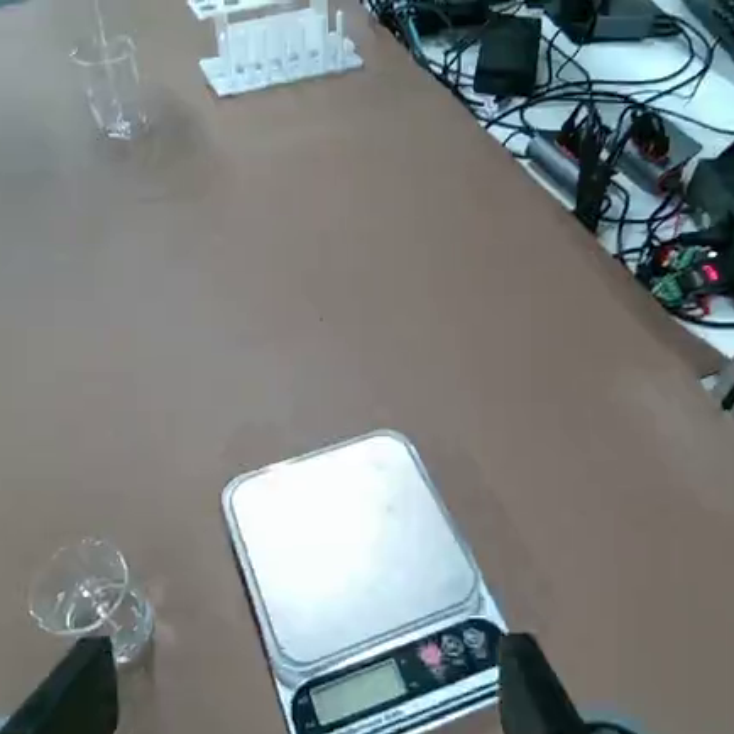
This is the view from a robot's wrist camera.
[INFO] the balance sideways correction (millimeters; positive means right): 26
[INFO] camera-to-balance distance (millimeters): 408
